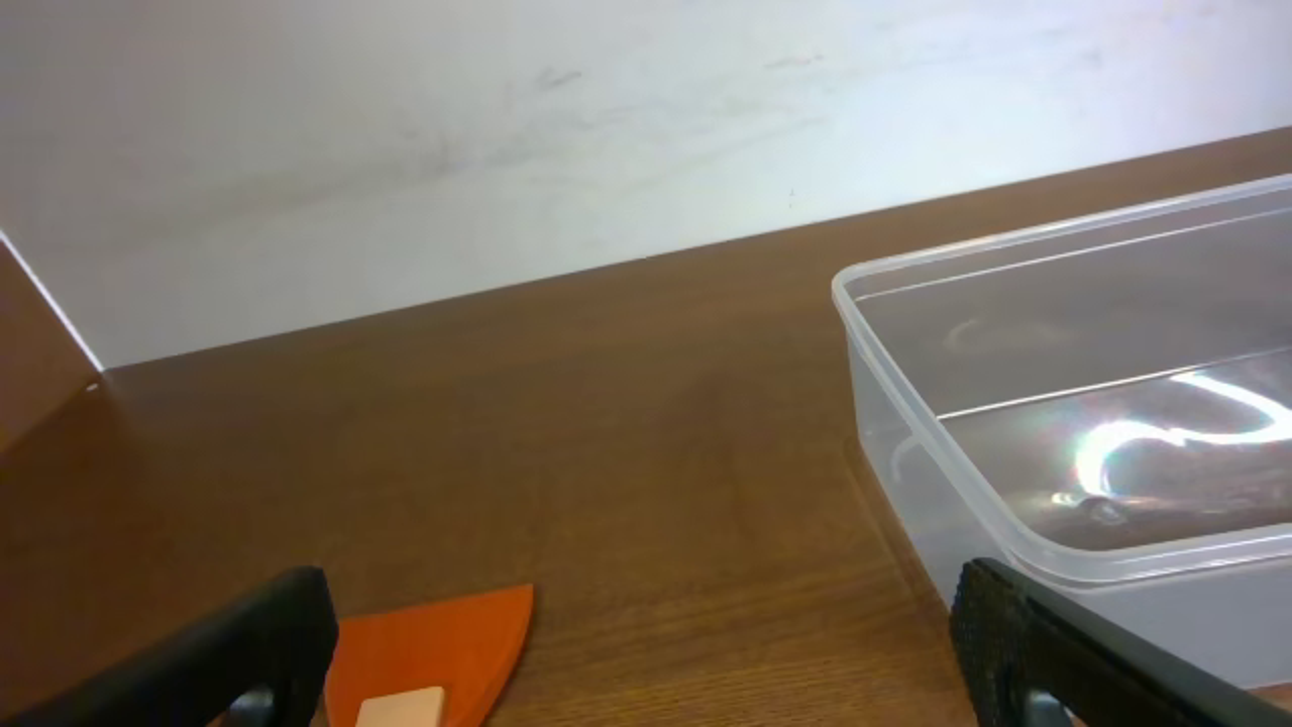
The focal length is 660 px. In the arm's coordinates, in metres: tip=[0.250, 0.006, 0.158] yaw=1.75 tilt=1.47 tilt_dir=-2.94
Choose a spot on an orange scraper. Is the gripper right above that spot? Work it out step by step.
Orange scraper: pixel (441, 645)
Going straight down, the gripper lands: below the image
Offset right in the image ≈ -0.121 m
Offset up in the image ≈ 0.114 m
Image right, in the arm's axes = (cos(yaw), sin(yaw)) = (cos(1.75), sin(1.75)) = (-0.178, 0.984)
Image up, in the arm's axes = (-sin(yaw), cos(yaw)) = (-0.984, -0.178)
Move = offset right × image right + offset up × image up = -0.121 × (-0.178, 0.984) + 0.114 × (-0.984, -0.178) = (-0.091, -0.139) m
Target = tip + move = (0.250, 0.006) + (-0.091, -0.139) = (0.159, -0.133) m
Length of the move = √((-0.091)² + (-0.139)²) = 0.166 m
Lined up (within 0.02 m)? 0.166 ≥ 0.02, so no
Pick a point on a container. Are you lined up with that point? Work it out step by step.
Container: pixel (1070, 346)
Going straight down, the gripper lands: below the image
Offset right in the image ≈ 0.199 m
Offset up in the image ≈ 0.228 m
Image right, in the arm's axes = (cos(yaw), sin(yaw)) = (cos(1.75), sin(1.75)) = (-0.178, 0.984)
Image up, in the arm's axes = (-sin(yaw), cos(yaw)) = (-0.984, -0.178)
Move = offset right × image right + offset up × image up = 0.199 × (-0.178, 0.984) + 0.228 × (-0.984, -0.178) = (-0.260, 0.155) m
Target = tip + move = (0.250, 0.006) + (-0.260, 0.155) = (-0.010, 0.161) m
Length of the move = √((-0.260)² + 0.155²) = 0.303 m
Lined up (within 0.02 m)? 0.303 ≥ 0.02, so no
